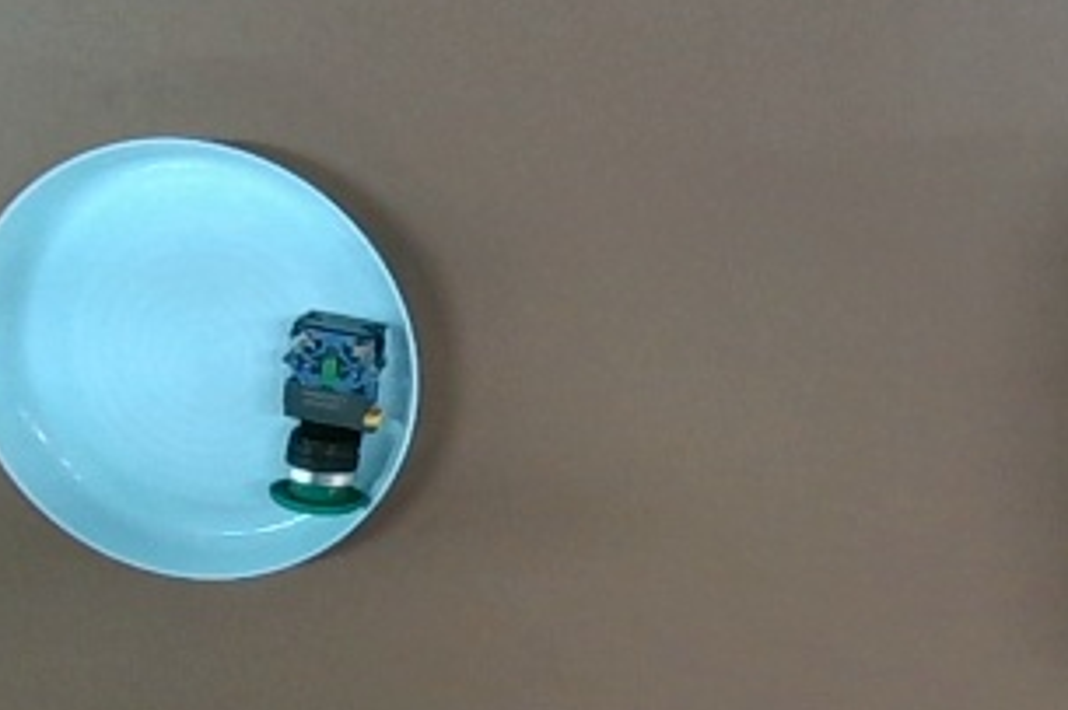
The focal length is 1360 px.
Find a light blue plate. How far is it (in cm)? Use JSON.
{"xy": [141, 281], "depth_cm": 55.3}
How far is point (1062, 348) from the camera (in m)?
0.563
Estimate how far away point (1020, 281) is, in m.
0.555
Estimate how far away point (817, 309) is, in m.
0.559
